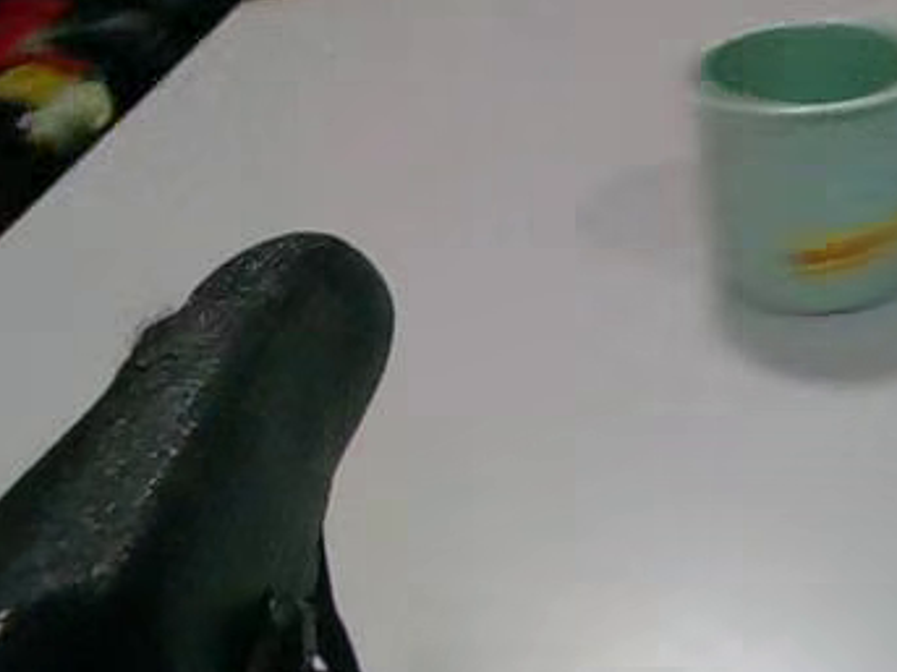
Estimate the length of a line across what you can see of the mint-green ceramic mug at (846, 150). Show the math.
Real span ≈ 10.0 cm
Endpoints: (846, 24), (846, 309)
Span in the image = 309 − 24 = 285 px
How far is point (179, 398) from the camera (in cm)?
6.9
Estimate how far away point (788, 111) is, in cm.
31.9
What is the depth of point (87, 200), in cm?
53.3
